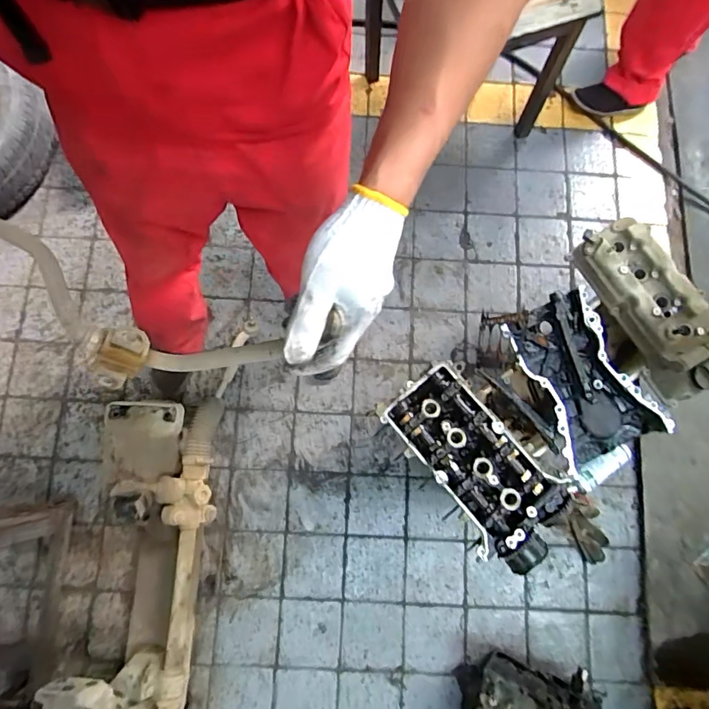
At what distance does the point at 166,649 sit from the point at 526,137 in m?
1.695

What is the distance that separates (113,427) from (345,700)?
851mm

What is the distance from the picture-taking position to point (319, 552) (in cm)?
120.0

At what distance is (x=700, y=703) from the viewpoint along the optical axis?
1.122 metres

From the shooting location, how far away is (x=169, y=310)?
1035 millimetres

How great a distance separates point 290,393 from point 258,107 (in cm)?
89.8

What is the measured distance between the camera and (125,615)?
115.8 cm

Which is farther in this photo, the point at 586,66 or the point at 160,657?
the point at 586,66

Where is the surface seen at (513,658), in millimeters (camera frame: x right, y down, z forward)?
(386, 734, 1137)

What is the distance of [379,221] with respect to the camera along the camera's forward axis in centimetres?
37.7

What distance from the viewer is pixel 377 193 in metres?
0.364

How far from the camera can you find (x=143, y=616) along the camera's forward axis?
110.1 centimetres

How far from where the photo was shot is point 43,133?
1.320 m

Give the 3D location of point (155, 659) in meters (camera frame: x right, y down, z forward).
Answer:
(-0.437, 0.670, 1.037)

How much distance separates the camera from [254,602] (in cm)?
116.9

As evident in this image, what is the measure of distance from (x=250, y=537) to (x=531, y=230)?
118.0 cm

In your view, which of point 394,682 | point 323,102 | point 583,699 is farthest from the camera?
point 394,682

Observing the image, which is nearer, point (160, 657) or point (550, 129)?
point (160, 657)

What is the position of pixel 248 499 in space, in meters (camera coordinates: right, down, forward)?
(-0.276, 0.378, 1.226)

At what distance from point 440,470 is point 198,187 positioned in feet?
2.154

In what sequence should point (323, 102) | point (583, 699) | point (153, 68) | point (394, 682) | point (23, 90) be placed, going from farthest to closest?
point (23, 90) > point (394, 682) > point (583, 699) > point (323, 102) > point (153, 68)

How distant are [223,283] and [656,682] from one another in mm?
1514

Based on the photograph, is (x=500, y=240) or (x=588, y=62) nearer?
(x=500, y=240)
